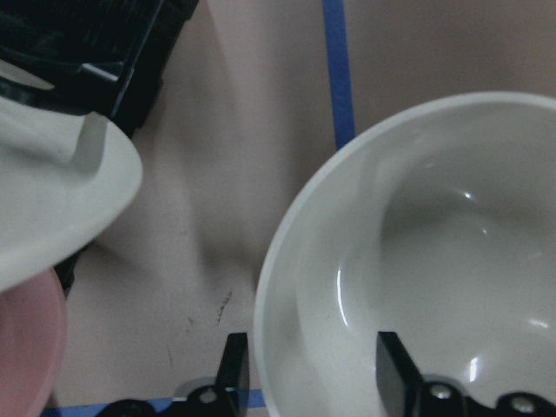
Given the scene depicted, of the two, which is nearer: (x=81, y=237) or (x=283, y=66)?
(x=81, y=237)

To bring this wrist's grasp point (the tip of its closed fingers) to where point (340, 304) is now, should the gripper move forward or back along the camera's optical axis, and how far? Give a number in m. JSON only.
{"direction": "forward", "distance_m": 0.035}

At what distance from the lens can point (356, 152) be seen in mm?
150

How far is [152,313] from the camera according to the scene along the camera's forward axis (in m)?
0.21

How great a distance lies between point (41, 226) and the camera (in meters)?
0.12

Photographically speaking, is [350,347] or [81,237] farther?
[350,347]

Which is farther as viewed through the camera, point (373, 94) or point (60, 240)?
point (373, 94)

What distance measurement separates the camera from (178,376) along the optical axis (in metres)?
0.21

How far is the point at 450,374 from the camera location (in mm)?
195

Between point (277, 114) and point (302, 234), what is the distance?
0.212 feet

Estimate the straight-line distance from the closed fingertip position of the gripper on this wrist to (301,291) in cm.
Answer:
3.0

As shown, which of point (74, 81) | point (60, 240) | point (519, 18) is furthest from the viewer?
point (519, 18)

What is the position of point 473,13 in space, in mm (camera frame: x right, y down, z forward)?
(92, -94, 191)

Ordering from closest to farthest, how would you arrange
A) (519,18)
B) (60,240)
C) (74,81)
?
(60,240) → (74,81) → (519,18)

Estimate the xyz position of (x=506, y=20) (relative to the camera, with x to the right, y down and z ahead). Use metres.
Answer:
(0.108, -0.091, 0.192)

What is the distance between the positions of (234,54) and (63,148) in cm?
8.9

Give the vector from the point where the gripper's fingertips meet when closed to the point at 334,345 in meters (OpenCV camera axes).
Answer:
(0.014, 0.007, 0.032)

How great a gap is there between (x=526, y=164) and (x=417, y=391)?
0.10 metres

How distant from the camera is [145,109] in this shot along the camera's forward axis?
194 millimetres

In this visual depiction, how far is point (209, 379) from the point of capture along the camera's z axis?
0.20 m

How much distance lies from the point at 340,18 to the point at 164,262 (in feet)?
0.48

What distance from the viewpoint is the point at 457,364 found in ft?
0.64

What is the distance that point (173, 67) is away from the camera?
0.20 m

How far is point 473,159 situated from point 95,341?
0.20m

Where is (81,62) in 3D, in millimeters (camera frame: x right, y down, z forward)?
(-83, -62, 168)

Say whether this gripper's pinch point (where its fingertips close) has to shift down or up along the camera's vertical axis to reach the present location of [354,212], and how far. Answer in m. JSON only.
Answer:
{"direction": "up", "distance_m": 0.056}

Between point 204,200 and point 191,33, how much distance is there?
80mm
